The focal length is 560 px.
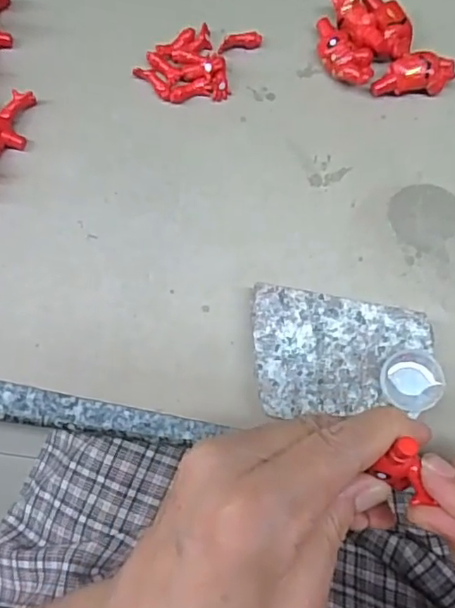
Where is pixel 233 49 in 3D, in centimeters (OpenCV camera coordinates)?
(0.3, -13.5, 30.4)

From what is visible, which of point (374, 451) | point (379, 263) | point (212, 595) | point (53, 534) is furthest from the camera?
point (53, 534)

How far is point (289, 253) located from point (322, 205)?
3.0 centimetres

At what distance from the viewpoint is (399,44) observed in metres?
0.29

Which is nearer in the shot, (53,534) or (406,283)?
(406,283)

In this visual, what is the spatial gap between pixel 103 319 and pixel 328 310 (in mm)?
110

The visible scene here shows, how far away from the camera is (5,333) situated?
27.6 centimetres

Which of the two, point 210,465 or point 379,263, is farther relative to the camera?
point 379,263

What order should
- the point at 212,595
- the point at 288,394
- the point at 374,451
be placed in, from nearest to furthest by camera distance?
the point at 212,595 < the point at 374,451 < the point at 288,394

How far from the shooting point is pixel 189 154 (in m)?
0.29

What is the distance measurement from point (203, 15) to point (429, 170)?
0.15m

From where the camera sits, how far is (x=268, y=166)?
0.29 meters

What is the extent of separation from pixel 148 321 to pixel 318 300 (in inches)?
3.32

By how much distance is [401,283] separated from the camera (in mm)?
279

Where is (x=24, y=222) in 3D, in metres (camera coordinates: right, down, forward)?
(-0.107, -0.043, 0.291)

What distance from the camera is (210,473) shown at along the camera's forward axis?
0.17m

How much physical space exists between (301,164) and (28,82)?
156 mm

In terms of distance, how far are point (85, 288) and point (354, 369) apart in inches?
5.39

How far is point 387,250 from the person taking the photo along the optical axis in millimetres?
282

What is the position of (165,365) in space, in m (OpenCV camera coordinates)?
(-0.031, 0.031, 0.276)

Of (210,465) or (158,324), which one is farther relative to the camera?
(158,324)

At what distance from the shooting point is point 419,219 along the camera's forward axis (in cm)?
28.4

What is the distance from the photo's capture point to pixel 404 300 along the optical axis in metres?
0.28
